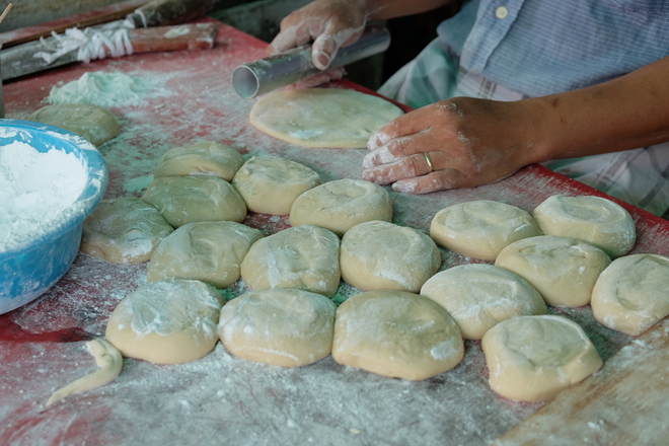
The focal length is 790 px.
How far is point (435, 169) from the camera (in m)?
0.74
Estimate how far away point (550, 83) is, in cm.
86.0
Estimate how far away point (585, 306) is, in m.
0.64
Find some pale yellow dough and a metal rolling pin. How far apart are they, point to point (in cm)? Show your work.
Pale yellow dough: pixel (321, 117), depth ≈ 83.9 cm
Metal rolling pin: pixel (301, 63), depth ≈ 84.7 cm
Difference across the image ≈ 6.2 cm
Depth difference = 84.7 - 83.9 = 0.8 cm
Distance = √(difference across the image² + depth difference²) = √(6.2² + 0.8²) = 6.3 cm
